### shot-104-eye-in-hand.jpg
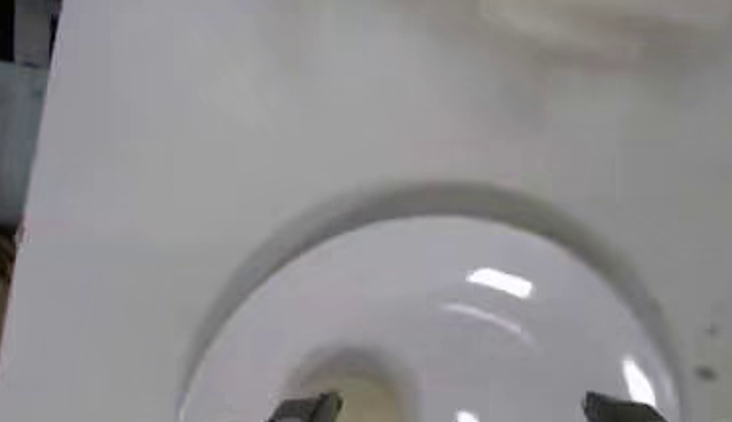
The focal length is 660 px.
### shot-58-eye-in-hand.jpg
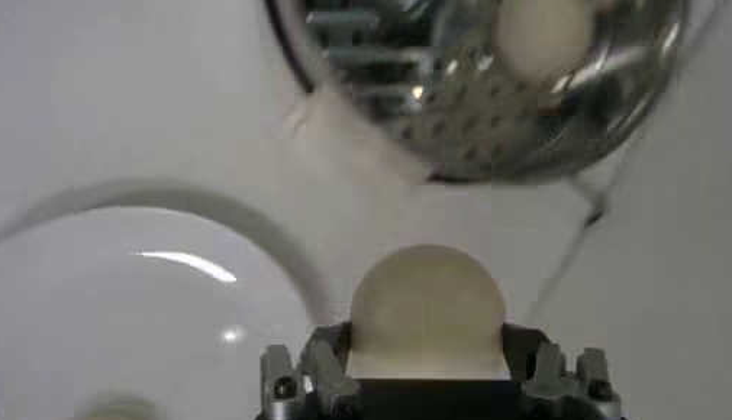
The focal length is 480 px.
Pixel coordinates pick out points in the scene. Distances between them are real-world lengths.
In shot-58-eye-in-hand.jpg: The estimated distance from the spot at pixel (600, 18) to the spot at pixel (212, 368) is 444mm.
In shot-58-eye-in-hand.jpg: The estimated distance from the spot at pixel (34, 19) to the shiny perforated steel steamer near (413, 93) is 313mm.
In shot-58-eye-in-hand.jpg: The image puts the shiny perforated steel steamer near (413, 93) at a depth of 342mm.
